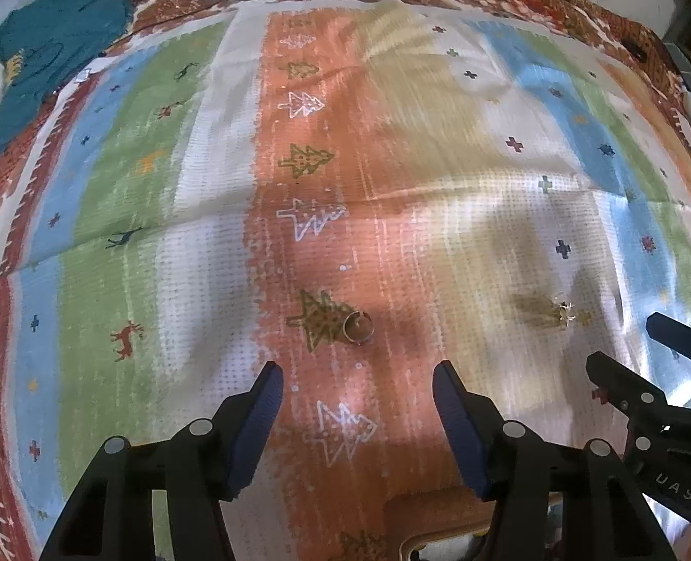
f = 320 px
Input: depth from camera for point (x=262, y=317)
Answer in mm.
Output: 183 mm
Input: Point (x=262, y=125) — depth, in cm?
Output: 25 cm
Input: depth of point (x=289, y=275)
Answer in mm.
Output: 193 mm
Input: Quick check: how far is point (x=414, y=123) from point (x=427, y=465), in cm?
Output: 26 cm
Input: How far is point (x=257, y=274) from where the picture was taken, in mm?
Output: 191 mm
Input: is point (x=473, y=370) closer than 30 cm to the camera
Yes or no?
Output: yes
